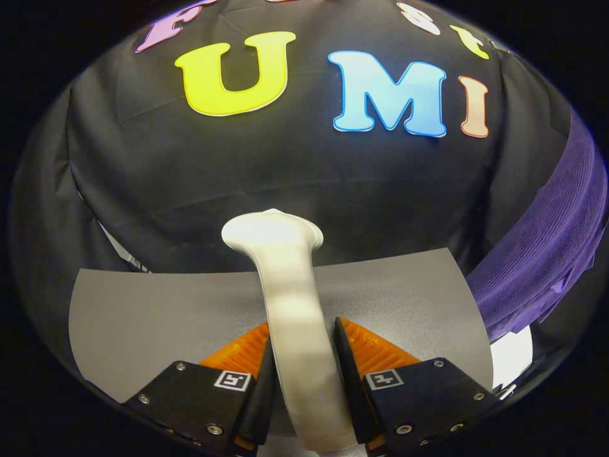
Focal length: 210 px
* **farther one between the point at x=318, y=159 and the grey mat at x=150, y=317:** point at x=318, y=159
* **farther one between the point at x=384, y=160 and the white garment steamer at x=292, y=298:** point at x=384, y=160
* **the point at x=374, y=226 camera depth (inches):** 30.1
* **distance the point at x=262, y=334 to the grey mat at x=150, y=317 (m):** 0.136
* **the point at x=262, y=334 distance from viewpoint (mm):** 119
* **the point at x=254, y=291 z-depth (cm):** 17.7
